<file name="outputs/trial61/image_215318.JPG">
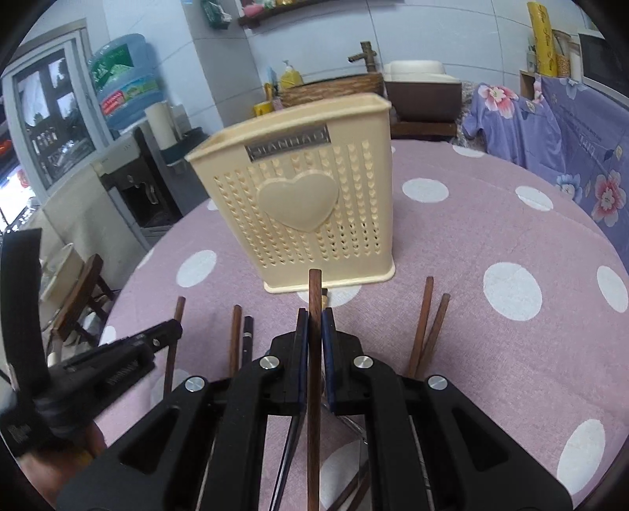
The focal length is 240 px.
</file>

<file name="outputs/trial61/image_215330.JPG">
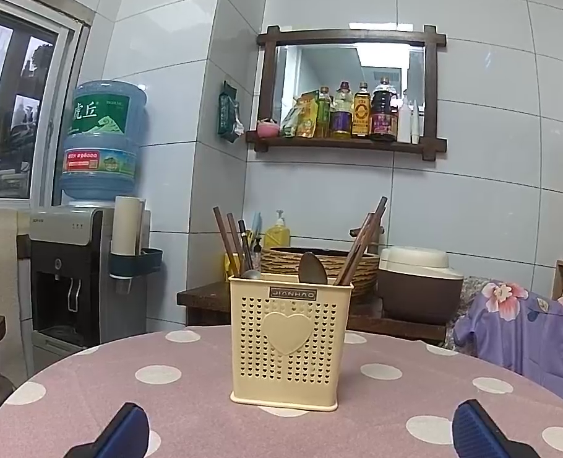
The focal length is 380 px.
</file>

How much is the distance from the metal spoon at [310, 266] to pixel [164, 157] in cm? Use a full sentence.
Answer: The distance of the metal spoon at [310, 266] from pixel [164, 157] is about 91.4 cm.
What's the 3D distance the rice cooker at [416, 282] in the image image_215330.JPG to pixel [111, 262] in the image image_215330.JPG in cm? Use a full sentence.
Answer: The estimated distance from pixel [111, 262] in the image image_215330.JPG to the rice cooker at [416, 282] in the image image_215330.JPG is 83.0 cm.
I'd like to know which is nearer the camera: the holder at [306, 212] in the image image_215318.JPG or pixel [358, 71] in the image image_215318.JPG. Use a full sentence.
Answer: In the comparison between the holder at [306, 212] in the image image_215318.JPG and pixel [358, 71] in the image image_215318.JPG, the closer to the camera is the holder at [306, 212] in the image image_215318.JPG.
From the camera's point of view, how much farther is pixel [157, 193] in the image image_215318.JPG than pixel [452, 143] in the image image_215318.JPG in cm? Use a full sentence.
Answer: Relative to pixel [452, 143] in the image image_215318.JPG, pixel [157, 193] in the image image_215318.JPG is further back by 17.7 cm.
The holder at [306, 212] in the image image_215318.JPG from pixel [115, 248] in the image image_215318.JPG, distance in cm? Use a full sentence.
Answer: Taking depth into account, the holder at [306, 212] in the image image_215318.JPG and pixel [115, 248] in the image image_215318.JPG are 105.8 cm apart.
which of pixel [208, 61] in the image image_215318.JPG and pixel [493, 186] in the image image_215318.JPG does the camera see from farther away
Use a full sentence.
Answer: Measured from the camera, the farther of pixel [208, 61] in the image image_215318.JPG and pixel [493, 186] in the image image_215318.JPG is pixel [208, 61] in the image image_215318.JPG.
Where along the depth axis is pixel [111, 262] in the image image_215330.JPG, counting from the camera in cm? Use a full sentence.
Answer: In camera coordinates, pixel [111, 262] in the image image_215330.JPG has a depth of 101.7 cm.
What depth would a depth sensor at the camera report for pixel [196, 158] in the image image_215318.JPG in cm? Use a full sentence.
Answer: The distance from the camera to pixel [196, 158] in the image image_215318.JPG is 14.2 cm.
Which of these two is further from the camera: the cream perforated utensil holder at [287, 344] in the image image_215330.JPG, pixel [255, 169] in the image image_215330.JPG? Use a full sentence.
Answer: Comparing pixel [255, 169] in the image image_215330.JPG and the cream perforated utensil holder at [287, 344] in the image image_215330.JPG, the more distant object is pixel [255, 169] in the image image_215330.JPG.
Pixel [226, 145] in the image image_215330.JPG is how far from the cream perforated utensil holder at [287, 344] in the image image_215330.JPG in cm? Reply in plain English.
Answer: Straight-line distance, the cream perforated utensil holder at [287, 344] in the image image_215330.JPG to pixel [226, 145] in the image image_215330.JPG: 108.1 cm.
